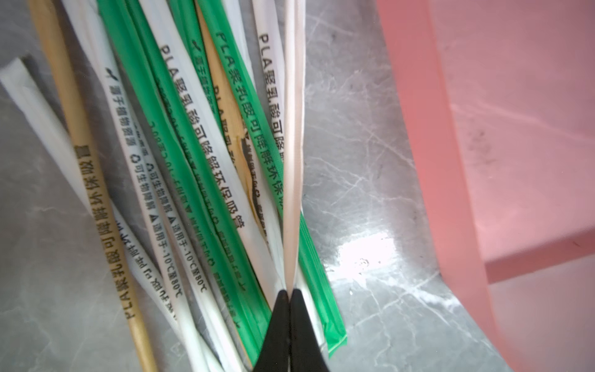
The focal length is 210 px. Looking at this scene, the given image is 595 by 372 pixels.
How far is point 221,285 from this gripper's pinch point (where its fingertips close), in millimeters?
43

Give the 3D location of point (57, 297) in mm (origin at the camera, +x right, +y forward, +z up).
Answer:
(-147, 129, -67)

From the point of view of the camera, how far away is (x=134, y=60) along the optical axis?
101mm

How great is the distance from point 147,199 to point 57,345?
12.2 cm

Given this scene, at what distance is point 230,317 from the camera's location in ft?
0.42

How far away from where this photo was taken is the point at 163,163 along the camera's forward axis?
114 mm

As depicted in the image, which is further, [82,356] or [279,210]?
[82,356]

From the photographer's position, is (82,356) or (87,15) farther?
(82,356)

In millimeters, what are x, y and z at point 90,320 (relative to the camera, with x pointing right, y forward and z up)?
(-127, 131, -81)

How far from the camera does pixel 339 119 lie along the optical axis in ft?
0.36

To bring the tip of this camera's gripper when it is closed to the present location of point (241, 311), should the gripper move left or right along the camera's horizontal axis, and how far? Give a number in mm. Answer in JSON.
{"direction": "left", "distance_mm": 28}

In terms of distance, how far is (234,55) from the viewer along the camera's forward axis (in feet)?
0.32

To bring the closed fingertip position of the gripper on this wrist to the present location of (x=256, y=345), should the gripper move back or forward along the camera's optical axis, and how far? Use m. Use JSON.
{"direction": "forward", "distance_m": 0.024}

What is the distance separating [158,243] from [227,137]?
0.216 feet

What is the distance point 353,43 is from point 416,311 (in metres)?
0.15

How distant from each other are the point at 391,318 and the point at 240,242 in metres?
0.10

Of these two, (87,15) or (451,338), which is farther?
(451,338)

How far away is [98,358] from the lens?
135 mm

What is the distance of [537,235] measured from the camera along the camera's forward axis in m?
0.11

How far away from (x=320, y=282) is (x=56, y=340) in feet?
0.57

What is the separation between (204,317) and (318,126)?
0.405 feet

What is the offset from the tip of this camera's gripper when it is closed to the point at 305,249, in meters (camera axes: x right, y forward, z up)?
(0.007, 0.015, 0.018)

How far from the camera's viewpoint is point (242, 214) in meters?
0.11

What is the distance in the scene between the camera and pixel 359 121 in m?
0.11

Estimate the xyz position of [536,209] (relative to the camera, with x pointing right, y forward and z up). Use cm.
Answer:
(13.1, 11.2, -1.3)
